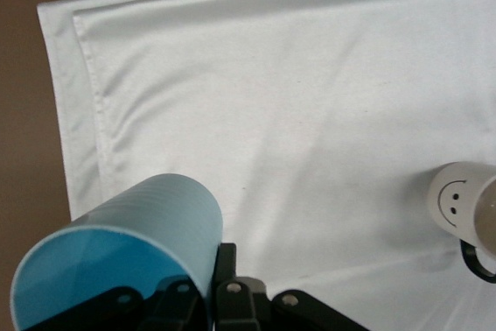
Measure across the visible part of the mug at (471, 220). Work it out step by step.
Actual size ≈ 12.4 cm
Endpoints: (471, 162), (471, 271)
Size in pixels = 271 - 162 = 109 px
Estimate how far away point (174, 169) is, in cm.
40.8
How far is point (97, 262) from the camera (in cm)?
16.5
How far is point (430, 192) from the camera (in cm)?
39.4
